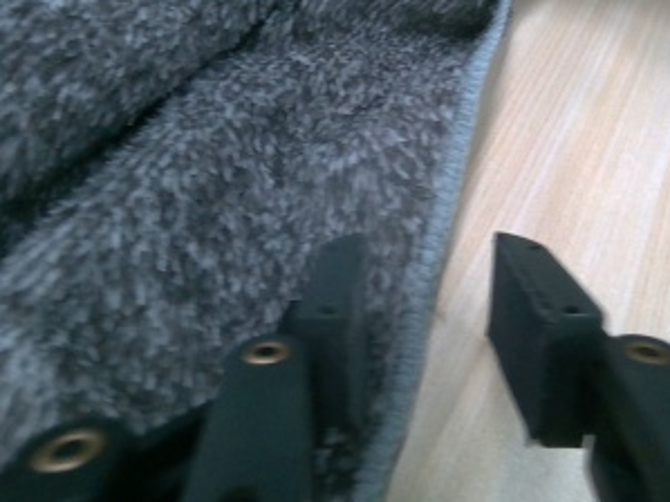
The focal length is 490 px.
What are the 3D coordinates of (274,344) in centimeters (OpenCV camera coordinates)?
(-0.8, 1.3, 7.1)

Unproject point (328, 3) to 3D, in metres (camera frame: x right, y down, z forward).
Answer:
(-0.002, -0.082, 0.160)

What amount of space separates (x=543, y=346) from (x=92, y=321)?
0.259 ft

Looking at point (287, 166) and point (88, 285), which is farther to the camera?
point (287, 166)

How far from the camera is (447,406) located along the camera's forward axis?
10.2cm

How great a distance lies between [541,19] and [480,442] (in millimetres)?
161

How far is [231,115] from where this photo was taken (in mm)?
126

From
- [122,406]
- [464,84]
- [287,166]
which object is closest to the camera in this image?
[122,406]

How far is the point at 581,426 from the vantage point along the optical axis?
2.78 inches

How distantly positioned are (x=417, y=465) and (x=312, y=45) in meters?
0.12

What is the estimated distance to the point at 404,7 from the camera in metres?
0.16

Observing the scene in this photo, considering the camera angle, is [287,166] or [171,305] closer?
[171,305]

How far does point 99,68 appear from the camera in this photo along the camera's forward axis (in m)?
0.11

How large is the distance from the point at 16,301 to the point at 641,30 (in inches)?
8.86

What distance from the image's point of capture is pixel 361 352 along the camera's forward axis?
0.08 m

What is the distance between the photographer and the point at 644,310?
0.390ft

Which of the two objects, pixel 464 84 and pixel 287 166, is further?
pixel 464 84

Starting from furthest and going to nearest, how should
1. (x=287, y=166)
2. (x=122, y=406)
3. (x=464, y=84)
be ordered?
1. (x=464, y=84)
2. (x=287, y=166)
3. (x=122, y=406)

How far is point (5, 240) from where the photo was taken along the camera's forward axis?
0.10 metres

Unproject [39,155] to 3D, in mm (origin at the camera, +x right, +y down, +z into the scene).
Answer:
(-60, -20, 105)

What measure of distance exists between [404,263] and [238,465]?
0.06m

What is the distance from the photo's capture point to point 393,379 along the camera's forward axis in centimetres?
8.8
